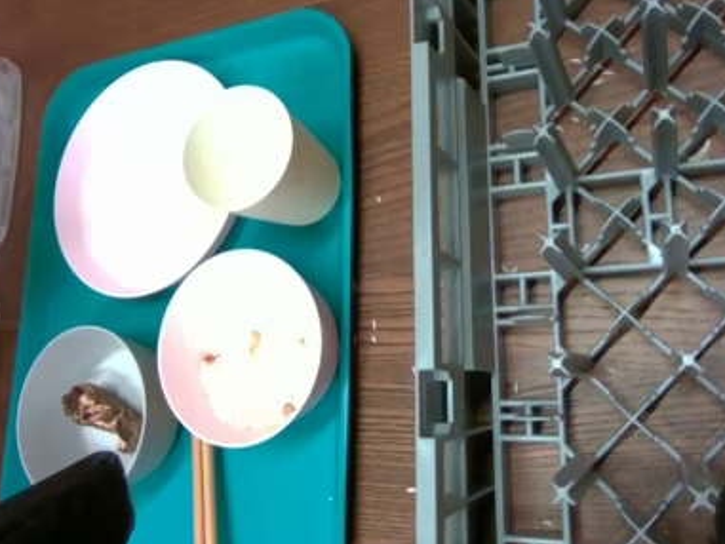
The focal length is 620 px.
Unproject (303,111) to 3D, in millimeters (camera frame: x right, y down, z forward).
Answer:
(-42, -116, 451)

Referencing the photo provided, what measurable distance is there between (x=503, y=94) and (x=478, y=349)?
16.5 centimetres

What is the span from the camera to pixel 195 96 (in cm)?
48.9

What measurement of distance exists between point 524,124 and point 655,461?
20.5cm

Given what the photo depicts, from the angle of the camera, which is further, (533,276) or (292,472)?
(292,472)

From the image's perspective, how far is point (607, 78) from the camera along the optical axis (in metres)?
0.35

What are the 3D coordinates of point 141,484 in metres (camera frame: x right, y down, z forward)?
(-0.158, 0.153, 0.463)

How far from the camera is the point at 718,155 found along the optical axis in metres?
0.32

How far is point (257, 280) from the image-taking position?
40.2 cm

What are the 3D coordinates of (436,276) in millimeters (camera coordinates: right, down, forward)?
(34, 2, 281)

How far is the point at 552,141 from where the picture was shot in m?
0.28

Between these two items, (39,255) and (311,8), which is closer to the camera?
(311,8)

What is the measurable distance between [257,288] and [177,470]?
150mm

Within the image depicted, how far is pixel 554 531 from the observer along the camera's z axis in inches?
12.73

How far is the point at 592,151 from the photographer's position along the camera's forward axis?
33.5 cm

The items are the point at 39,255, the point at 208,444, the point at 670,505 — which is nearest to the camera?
the point at 670,505

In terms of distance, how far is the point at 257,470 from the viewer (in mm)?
420

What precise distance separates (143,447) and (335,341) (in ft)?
0.47

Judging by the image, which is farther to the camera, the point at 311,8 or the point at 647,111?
the point at 311,8

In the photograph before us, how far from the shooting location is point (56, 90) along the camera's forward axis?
1.924 ft

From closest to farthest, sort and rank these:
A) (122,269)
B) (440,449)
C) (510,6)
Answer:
1. (440,449)
2. (510,6)
3. (122,269)

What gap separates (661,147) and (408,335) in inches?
7.32

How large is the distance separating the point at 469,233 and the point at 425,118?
6.4 cm
